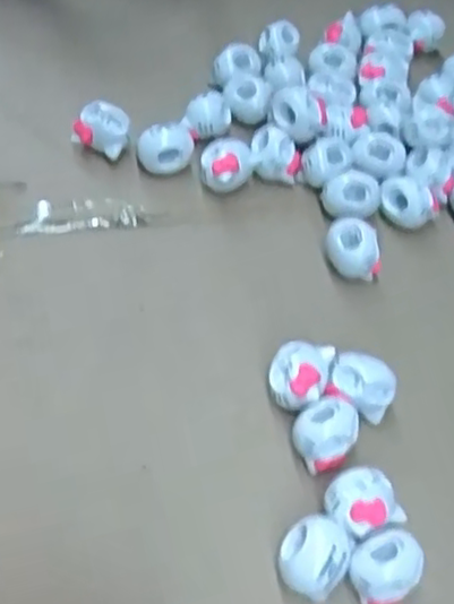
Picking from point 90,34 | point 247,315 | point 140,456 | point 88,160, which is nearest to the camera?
point 140,456

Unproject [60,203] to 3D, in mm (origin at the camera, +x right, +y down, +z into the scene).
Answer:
(-74, -44, 342)

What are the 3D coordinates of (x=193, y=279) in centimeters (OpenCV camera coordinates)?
(-1.5, -0.9, 33.1)

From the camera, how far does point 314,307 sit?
33.3 cm

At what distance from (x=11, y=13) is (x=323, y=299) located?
239 mm

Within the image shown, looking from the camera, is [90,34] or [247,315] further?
[90,34]

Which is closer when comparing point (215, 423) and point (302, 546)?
point (302, 546)

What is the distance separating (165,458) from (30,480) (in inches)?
2.02

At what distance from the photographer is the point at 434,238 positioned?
14.45 inches

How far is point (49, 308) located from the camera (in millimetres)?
317

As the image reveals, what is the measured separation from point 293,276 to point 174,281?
0.052 m

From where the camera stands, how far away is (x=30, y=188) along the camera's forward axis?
1.129 feet

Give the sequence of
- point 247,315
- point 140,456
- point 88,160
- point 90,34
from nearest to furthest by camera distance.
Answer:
point 140,456 → point 247,315 → point 88,160 → point 90,34

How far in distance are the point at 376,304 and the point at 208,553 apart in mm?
130

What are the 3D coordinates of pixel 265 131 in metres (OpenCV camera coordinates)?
(0.018, -0.079, 0.363)

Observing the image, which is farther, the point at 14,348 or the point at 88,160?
the point at 88,160

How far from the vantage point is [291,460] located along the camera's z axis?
0.962 feet

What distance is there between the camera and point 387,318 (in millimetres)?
336

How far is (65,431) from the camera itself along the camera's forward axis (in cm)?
29.4

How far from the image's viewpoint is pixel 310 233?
354 mm

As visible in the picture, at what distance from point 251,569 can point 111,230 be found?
154 millimetres

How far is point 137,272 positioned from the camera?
33.2 centimetres
